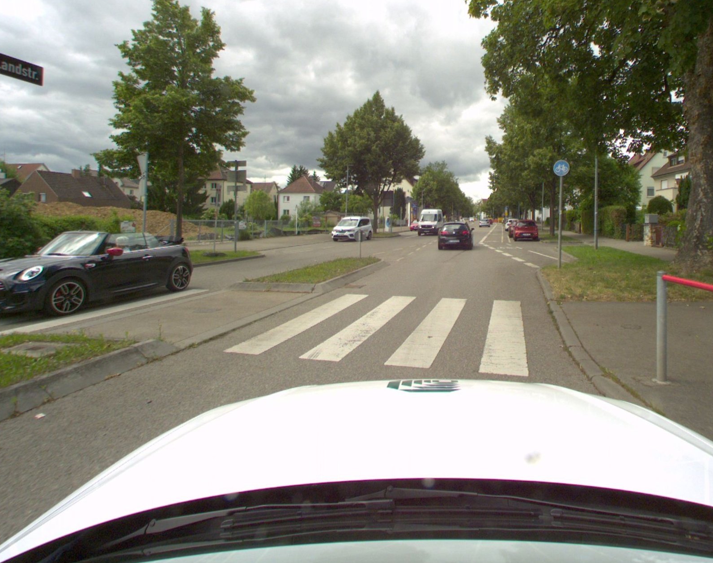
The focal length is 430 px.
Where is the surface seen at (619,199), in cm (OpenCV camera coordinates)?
(1979, -594, 2970)

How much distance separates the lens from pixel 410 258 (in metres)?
16.6

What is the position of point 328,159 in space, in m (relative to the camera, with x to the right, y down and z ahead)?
(-2.35, -10.99, 38.96)

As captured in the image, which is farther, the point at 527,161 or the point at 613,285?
the point at 527,161

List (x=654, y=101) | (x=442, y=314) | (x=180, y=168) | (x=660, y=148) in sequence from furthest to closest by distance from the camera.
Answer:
1. (x=180, y=168)
2. (x=660, y=148)
3. (x=654, y=101)
4. (x=442, y=314)

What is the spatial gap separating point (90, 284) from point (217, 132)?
9.93 metres

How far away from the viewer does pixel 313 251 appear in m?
22.0

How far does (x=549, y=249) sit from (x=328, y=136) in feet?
82.0

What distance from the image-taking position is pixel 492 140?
30374mm

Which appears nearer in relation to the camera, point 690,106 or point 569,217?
point 690,106

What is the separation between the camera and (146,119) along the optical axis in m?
15.0

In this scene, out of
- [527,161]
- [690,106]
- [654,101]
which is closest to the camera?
[690,106]

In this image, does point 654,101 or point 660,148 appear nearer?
point 654,101

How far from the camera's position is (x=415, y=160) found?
37.7 metres

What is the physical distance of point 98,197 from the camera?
229ft

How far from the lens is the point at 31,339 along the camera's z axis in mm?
5882

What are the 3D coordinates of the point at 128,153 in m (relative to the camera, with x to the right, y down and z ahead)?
(-7.64, -4.36, 15.51)

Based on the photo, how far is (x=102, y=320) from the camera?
294 inches

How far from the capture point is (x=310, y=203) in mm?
71116

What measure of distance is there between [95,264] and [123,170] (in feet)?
27.0

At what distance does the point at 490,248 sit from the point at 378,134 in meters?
19.4

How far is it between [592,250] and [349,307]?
43.8 ft

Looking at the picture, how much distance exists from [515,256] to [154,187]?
77.5 metres
